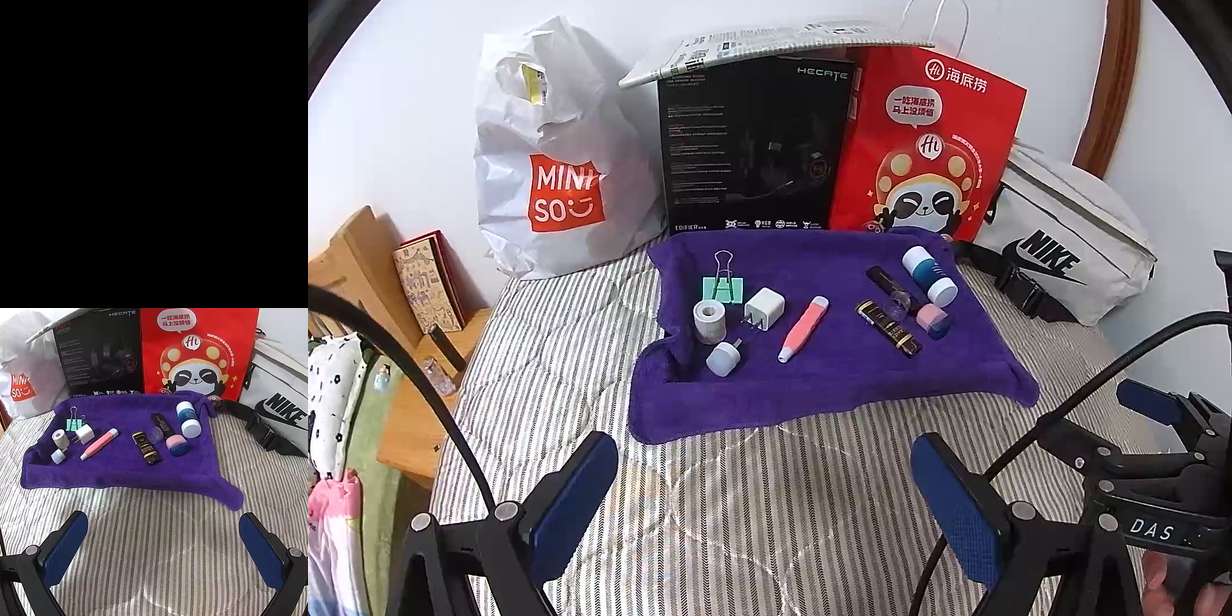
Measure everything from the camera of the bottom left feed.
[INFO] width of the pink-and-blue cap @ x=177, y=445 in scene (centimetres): 3.4
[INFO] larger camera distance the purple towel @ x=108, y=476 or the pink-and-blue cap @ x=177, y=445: pink-and-blue cap
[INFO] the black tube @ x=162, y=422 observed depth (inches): 13.6
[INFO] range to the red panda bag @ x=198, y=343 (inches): 11.5
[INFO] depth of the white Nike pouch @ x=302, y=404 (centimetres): 26.5
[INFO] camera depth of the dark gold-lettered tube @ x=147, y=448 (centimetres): 30.8
